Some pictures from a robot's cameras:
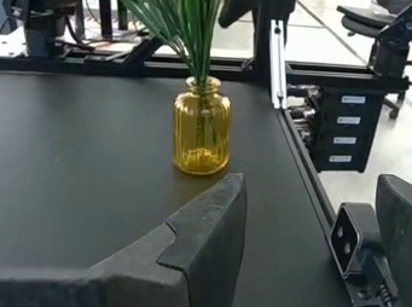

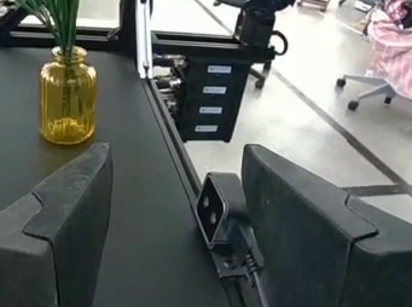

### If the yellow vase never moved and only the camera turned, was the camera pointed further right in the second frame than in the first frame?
Yes

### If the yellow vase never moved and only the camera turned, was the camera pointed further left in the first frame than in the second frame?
Yes

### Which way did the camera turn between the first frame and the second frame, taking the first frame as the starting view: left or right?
Right

